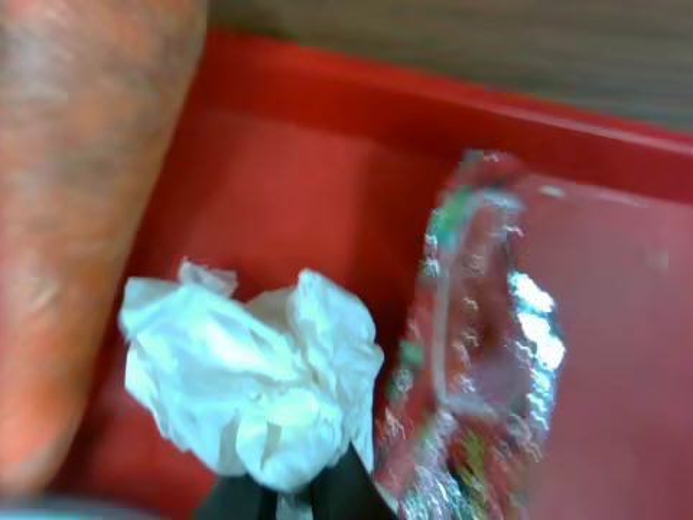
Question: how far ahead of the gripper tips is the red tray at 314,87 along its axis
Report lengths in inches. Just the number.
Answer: 1.6

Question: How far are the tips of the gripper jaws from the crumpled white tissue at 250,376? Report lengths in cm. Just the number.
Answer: 1.7

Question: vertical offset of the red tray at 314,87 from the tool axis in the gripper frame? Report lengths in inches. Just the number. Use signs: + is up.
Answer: 2.4

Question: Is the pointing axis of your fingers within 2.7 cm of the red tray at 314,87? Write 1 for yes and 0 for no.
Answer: 0

